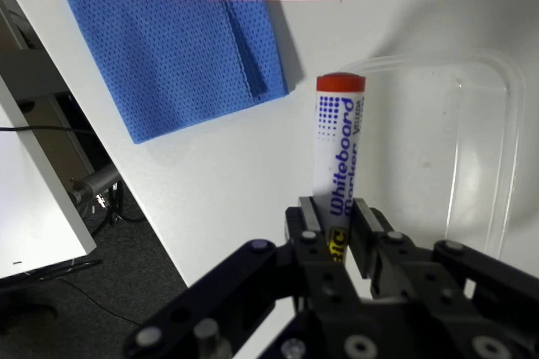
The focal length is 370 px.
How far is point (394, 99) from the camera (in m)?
0.264
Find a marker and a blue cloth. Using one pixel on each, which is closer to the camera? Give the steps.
Marker: pixel (336, 149), depth ≈ 14.9 cm
Blue cloth: pixel (180, 65), depth ≈ 26.5 cm
Compare the depths: 14.9 < 26.5
Closer to the camera: marker
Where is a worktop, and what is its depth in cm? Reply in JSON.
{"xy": [239, 169], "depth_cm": 29.8}
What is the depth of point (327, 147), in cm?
15.0
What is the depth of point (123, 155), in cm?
30.4
